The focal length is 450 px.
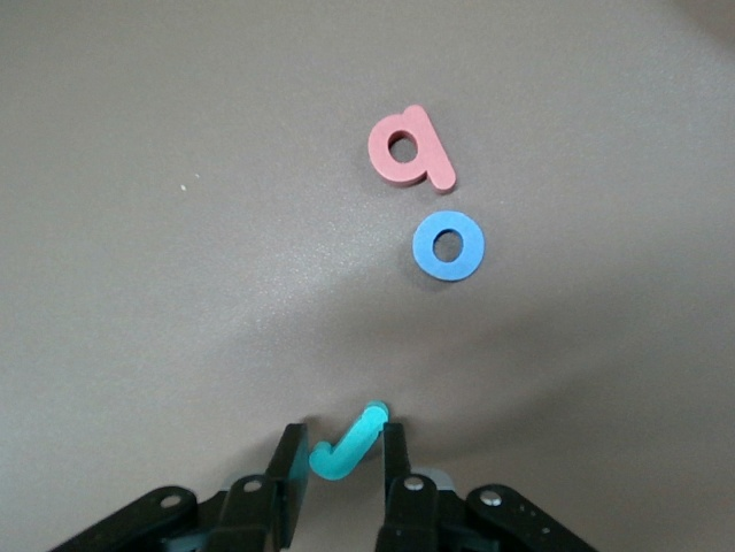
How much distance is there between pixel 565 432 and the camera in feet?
0.524

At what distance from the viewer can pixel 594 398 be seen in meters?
0.159

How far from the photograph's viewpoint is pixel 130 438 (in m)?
0.171

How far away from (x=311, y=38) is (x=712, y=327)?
0.182 meters

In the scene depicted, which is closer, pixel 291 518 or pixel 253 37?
pixel 291 518

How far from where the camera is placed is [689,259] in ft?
0.520

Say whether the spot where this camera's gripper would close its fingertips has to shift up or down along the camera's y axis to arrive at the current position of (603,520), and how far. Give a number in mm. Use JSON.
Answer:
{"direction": "down", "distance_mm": 23}

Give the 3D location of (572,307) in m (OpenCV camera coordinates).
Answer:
(0.073, 0.010, 0.161)

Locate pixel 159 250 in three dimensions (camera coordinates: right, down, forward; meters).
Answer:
(-0.082, -0.012, 0.172)

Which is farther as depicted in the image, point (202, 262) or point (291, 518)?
point (202, 262)

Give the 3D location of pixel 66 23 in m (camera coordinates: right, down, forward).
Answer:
(-0.123, -0.103, 0.178)

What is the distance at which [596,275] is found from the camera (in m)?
0.161

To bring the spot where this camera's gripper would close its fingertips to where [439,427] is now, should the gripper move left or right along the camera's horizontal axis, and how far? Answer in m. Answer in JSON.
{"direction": "right", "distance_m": 0.035}

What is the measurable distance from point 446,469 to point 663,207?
0.405 ft

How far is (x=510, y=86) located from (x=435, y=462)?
141 mm

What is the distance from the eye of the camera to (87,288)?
174 millimetres

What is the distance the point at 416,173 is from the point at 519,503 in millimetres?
108

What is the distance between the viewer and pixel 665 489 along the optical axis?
0.157m

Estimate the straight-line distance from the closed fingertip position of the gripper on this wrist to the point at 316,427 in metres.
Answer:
0.013

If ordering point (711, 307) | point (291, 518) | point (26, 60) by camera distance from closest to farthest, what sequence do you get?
point (291, 518)
point (711, 307)
point (26, 60)

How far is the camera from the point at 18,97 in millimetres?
178

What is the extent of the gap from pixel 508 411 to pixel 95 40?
21.5 cm

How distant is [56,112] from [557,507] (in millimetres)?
245

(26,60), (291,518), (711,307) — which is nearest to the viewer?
(291,518)

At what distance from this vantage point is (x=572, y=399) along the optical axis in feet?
0.524

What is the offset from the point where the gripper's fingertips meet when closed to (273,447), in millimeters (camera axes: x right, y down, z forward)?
(-26, 0, 2)

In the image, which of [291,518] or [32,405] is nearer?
[291,518]
